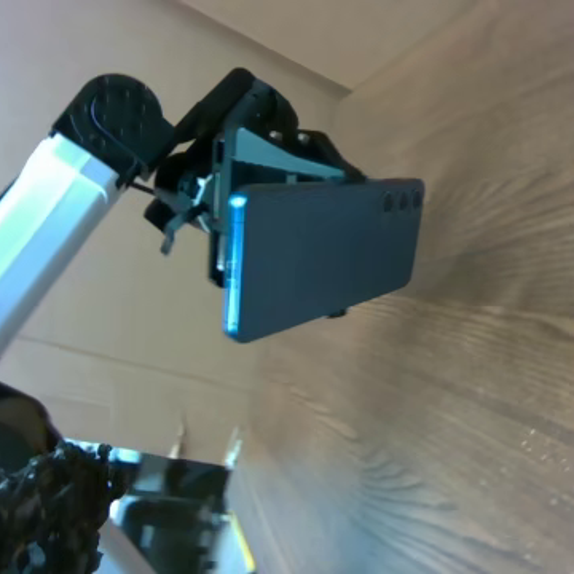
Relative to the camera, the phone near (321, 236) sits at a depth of 27.4 cm.
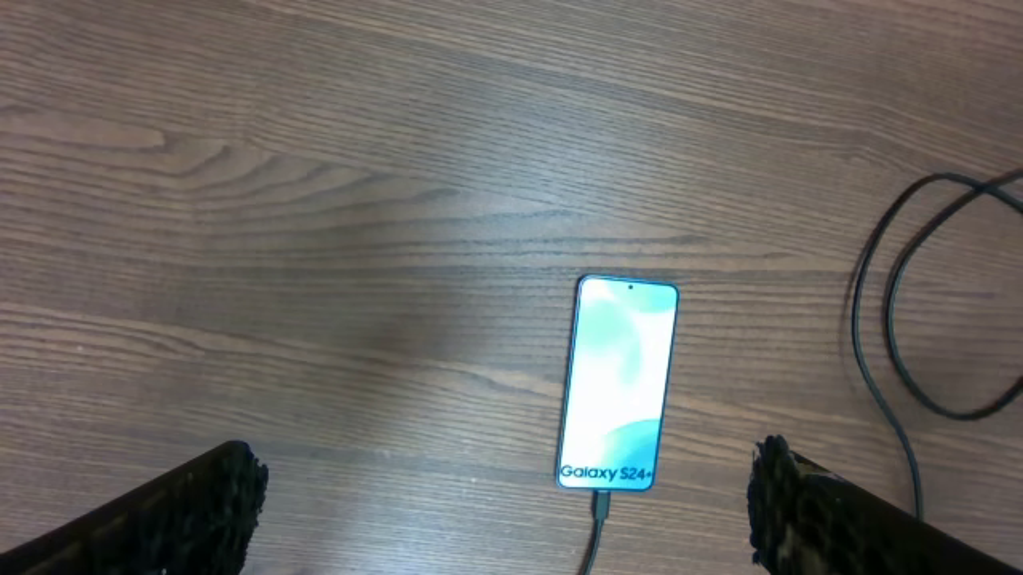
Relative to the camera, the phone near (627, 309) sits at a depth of 37.4 cm.
